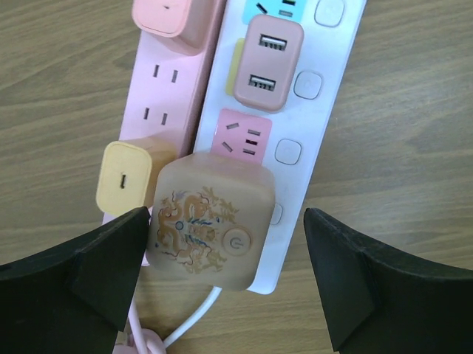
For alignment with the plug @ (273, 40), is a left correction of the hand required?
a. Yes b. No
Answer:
b
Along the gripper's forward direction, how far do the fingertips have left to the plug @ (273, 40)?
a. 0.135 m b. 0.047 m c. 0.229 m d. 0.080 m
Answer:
b
